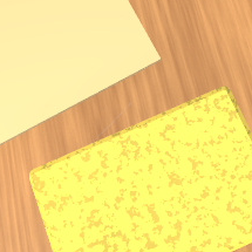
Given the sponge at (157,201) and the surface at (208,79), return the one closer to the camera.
the sponge at (157,201)
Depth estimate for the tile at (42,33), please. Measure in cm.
~20cm
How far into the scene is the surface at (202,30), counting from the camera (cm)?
~19cm
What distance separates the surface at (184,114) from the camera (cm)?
~16cm
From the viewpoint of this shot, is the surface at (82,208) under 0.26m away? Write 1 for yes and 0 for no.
1
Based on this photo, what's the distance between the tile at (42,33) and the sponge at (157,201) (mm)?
~104mm
